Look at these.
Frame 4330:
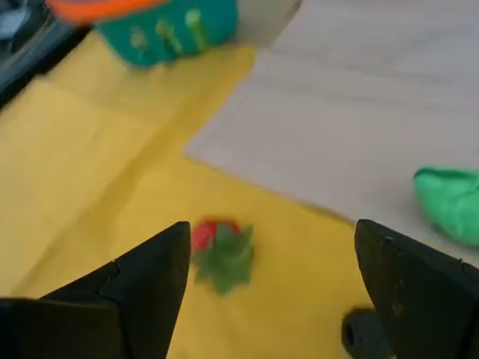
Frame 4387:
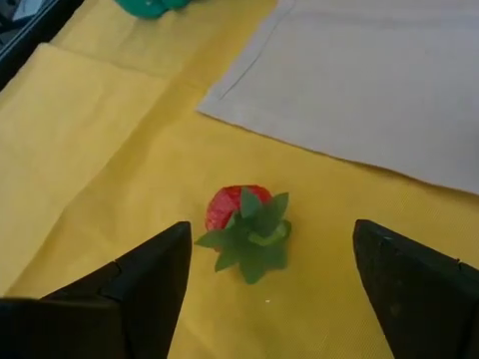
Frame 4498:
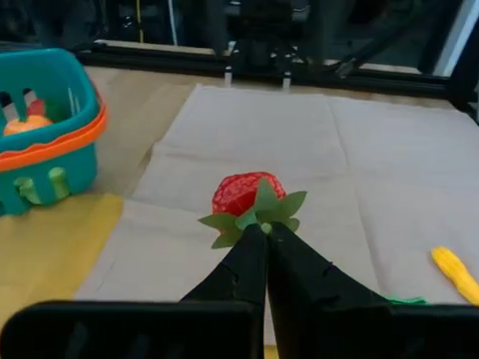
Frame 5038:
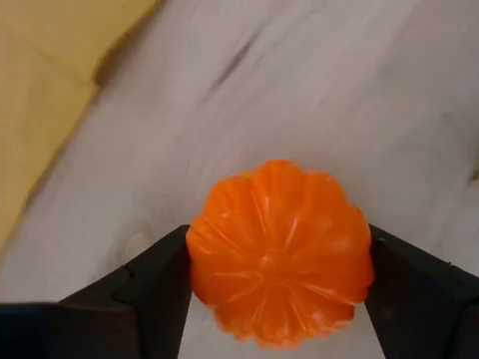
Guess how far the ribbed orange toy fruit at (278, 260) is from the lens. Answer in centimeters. 7.5 centimetres.
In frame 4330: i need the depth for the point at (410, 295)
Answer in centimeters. 7.0 centimetres.
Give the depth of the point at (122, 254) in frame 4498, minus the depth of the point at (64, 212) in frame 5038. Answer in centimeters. 14.7 centimetres.
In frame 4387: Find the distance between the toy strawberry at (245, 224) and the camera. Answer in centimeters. 12.3 centimetres.
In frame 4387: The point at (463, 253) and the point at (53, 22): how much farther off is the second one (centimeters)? 23.5 centimetres.
